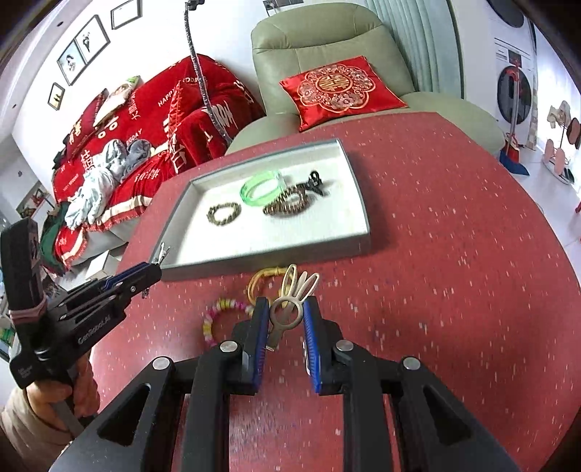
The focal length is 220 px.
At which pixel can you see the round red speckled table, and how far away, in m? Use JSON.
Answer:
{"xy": [453, 272], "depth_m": 0.177}

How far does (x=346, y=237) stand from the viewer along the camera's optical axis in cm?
20.3

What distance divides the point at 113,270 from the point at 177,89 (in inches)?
50.25

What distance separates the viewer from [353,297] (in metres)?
0.202

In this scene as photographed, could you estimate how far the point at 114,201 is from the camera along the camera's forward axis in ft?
3.313

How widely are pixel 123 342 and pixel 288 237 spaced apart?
29.4 centimetres

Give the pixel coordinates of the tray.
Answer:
[357, 203]

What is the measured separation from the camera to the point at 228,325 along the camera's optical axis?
22.4 centimetres

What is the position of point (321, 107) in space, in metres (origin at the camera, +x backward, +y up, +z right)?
(-0.670, 0.495, 0.130)

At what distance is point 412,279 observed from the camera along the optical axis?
0.626 feet

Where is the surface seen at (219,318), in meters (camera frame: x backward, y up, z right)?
(-0.232, -0.079, -0.072)

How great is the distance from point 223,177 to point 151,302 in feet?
0.835

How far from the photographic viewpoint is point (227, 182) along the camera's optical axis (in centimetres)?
40.0

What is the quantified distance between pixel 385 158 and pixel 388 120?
6.65 inches

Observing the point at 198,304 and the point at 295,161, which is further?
the point at 295,161

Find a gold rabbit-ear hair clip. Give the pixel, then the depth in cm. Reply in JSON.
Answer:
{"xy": [291, 305], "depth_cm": 13.2}

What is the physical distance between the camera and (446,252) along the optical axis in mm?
192

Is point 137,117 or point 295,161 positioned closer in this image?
point 295,161

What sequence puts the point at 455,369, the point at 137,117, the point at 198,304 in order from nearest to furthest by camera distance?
the point at 455,369 → the point at 198,304 → the point at 137,117

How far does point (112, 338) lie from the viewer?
26.2 centimetres
